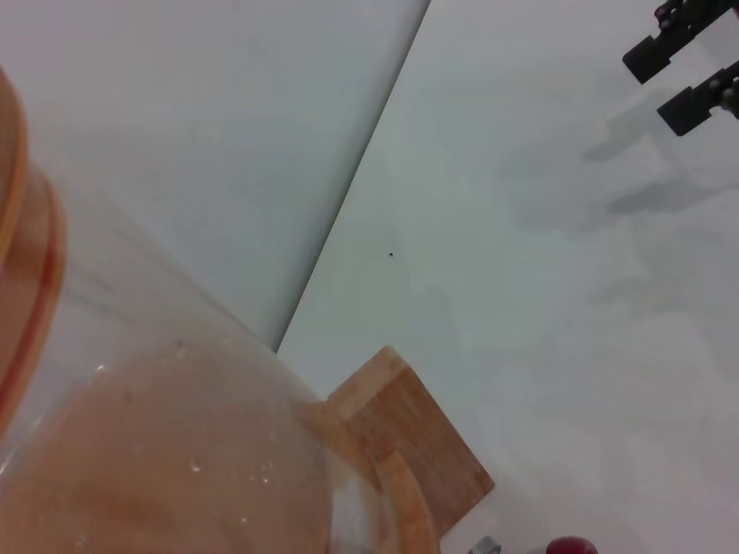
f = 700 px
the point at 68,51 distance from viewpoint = 342 millimetres.
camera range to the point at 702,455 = 332 millimetres.
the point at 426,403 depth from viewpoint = 276 millimetres.
